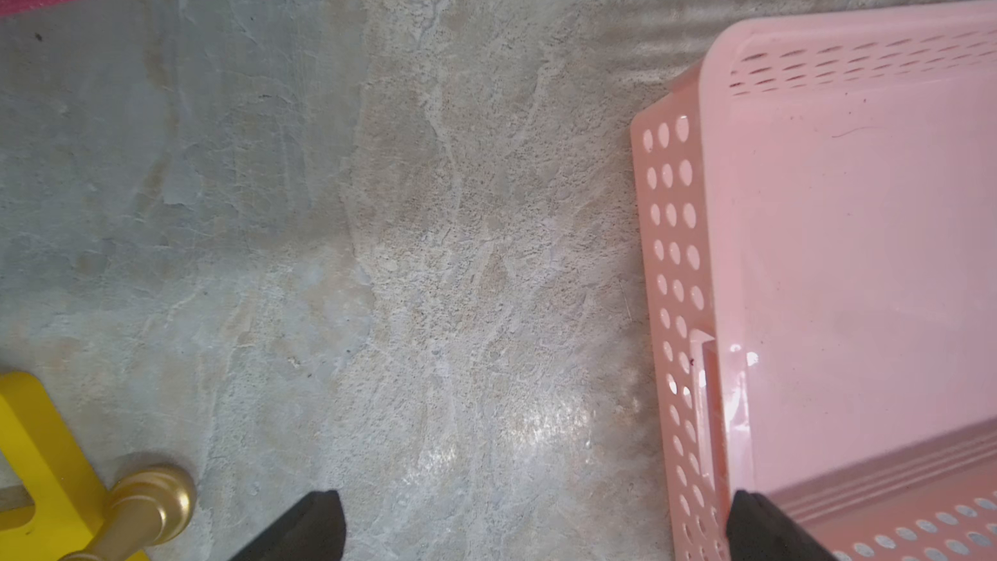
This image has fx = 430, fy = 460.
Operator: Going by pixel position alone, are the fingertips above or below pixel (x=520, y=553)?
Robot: above
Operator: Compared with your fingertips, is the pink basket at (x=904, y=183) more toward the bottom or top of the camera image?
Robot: top
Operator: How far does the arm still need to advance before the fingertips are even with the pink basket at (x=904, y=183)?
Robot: 6.8 in
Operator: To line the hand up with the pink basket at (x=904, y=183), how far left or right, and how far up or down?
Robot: 8.1 in to the right, 0.6 in up
